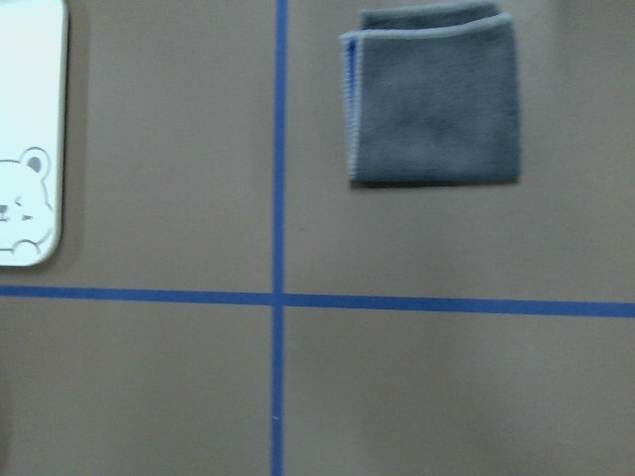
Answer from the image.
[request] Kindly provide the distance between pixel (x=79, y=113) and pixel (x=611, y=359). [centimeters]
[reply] 48.5
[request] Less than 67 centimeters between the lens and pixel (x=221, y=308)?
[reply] yes
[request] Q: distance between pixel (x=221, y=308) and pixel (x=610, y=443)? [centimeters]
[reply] 30.3
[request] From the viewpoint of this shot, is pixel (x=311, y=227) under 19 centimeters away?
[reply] no
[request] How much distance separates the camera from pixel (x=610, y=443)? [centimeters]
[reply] 31.4
